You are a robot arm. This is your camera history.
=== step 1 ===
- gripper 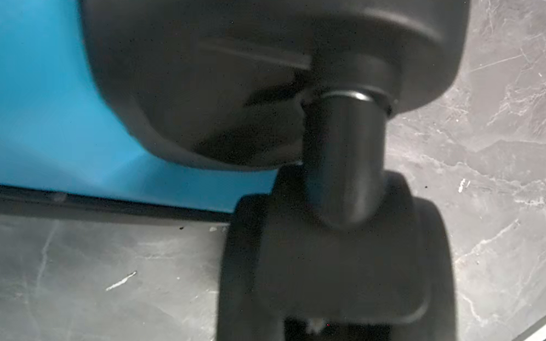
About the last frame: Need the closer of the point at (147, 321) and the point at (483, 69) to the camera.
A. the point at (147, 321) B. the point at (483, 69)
A.
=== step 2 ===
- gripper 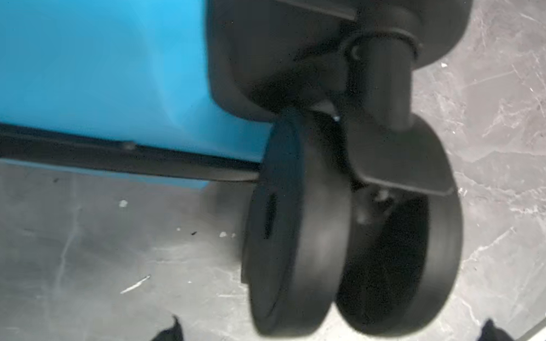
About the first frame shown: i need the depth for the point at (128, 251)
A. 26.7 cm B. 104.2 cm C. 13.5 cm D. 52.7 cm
A.
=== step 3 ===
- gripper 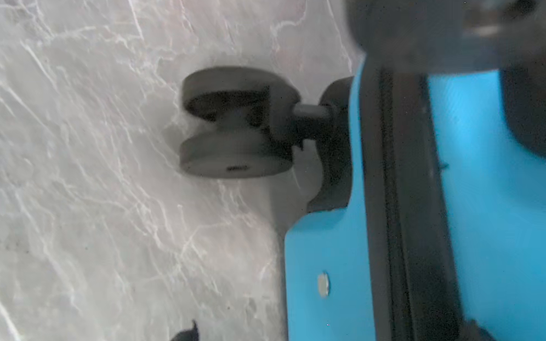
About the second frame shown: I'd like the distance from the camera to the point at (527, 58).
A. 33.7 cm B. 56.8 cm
A.
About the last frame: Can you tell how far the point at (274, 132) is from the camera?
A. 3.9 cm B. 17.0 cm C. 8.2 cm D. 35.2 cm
B.
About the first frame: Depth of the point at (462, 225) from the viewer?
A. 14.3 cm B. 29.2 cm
B.
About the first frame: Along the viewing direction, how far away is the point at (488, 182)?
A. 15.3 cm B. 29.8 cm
B.
